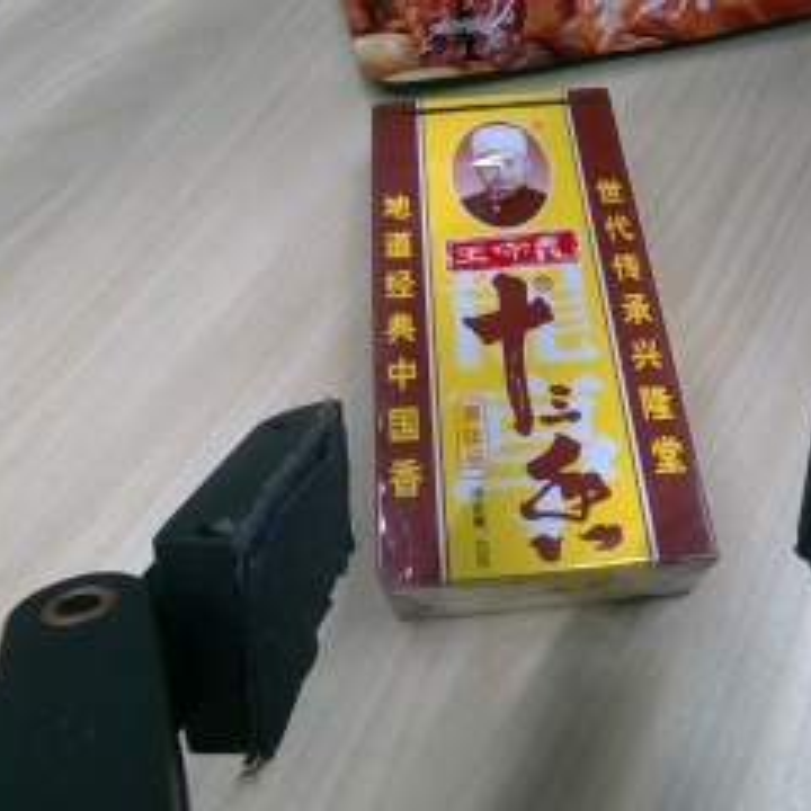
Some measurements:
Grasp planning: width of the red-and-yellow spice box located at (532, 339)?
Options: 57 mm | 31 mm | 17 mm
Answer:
57 mm
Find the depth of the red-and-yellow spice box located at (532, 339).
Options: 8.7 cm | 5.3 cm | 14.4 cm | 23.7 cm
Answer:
14.4 cm
